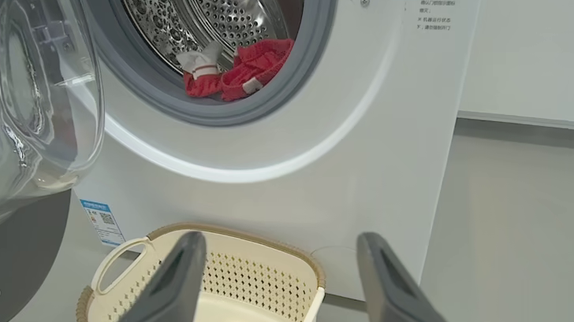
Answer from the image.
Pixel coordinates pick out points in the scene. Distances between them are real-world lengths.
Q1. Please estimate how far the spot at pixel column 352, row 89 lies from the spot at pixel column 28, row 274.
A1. Approximately 37.3 cm.

